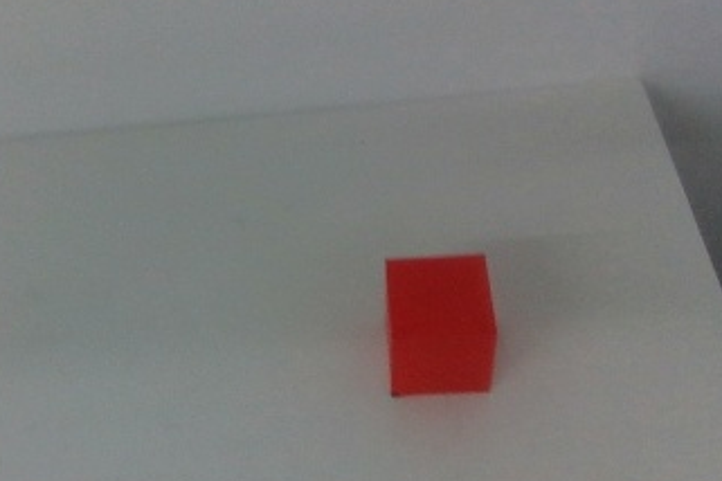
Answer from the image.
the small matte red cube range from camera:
49.4 centimeters
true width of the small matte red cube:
4.9 centimeters
